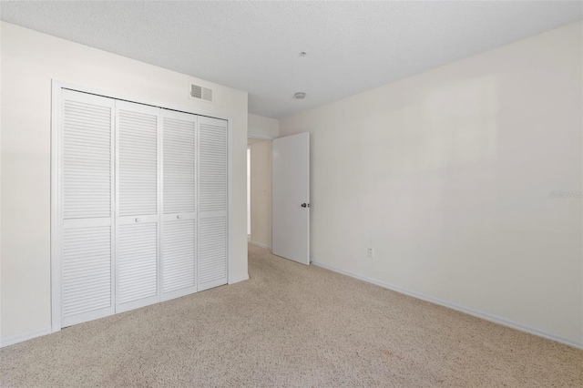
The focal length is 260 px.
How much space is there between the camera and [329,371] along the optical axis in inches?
68.0

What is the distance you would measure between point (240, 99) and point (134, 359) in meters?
2.85

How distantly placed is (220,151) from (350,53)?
1796 millimetres

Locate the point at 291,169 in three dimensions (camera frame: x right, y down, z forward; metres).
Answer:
(0.01, -0.40, 4.29)

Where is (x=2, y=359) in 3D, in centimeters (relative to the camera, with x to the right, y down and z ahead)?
(-203, 116, 184)

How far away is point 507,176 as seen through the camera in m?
2.30

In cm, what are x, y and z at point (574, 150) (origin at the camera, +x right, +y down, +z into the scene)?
(217, -33, 200)

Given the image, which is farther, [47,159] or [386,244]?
[386,244]

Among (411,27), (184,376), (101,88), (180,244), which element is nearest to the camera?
(184,376)

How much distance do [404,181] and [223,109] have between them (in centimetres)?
233

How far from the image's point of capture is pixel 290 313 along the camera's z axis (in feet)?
8.27

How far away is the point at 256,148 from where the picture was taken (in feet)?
17.6

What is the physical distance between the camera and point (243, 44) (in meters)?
2.26

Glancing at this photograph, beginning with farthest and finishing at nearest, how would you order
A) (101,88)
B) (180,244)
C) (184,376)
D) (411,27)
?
1. (180,244)
2. (101,88)
3. (411,27)
4. (184,376)

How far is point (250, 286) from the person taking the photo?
10.5 feet

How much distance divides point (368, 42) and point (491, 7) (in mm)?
840

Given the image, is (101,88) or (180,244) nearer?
(101,88)

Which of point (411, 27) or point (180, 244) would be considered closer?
point (411, 27)

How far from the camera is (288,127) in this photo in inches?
179

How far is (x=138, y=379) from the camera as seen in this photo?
5.43ft

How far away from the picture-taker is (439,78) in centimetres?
272

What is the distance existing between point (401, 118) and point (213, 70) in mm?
2173

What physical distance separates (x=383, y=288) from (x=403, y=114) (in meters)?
2.09
